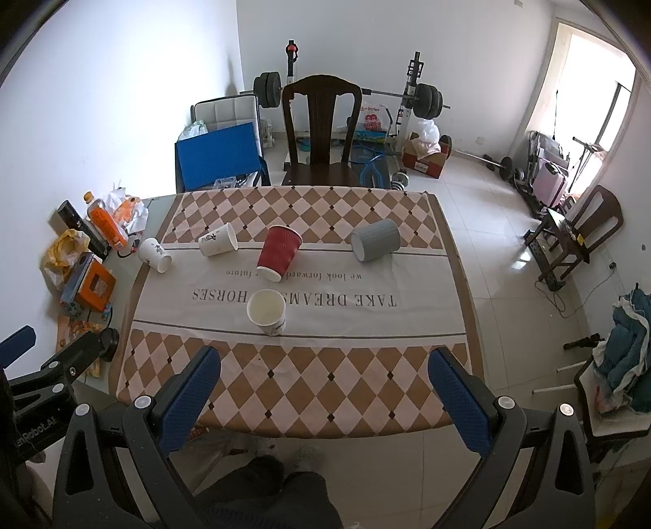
depth from camera for point [333, 462]
(A) 1619 millimetres
(B) 486 millimetres
(C) 888 millimetres
(D) 2954 millimetres
(C)
depth of the grey cup @ [375, 239]
(A) 568 millimetres
(B) 915 millimetres
(C) 1472 millimetres
(D) 353 millimetres
(A)
From this vantage point, how far off is the red ribbed cup @ [279, 252]?
(A) 264 millimetres
(B) 551 millimetres
(B)
Could you estimate how far the white printed cup @ [218, 239] is from the camera?
(A) 579 millimetres
(B) 308 millimetres
(A)
Is point [310, 187] further away from the camera than point [453, 132]?
(A) No
(B) Yes
(A)
Would you say point [416, 259] is behind point [478, 285], depth-wise, from the camera's view?
(A) No
(B) Yes
(A)
